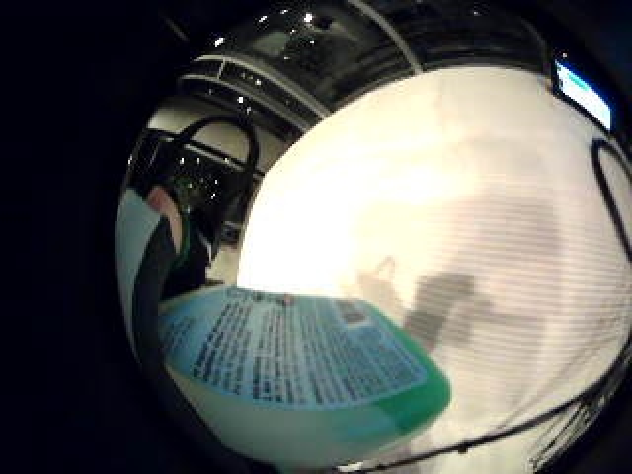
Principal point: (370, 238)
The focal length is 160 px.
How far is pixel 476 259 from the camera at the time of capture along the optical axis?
0.12 metres

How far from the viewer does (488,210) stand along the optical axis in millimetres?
119

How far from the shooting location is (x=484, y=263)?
11.2 cm

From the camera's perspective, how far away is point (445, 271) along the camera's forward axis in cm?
13.2

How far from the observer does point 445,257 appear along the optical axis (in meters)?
0.14

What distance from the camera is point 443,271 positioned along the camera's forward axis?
0.13 meters

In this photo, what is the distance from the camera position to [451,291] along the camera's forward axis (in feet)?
0.41

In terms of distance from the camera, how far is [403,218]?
170 millimetres

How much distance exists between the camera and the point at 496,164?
0.12 metres
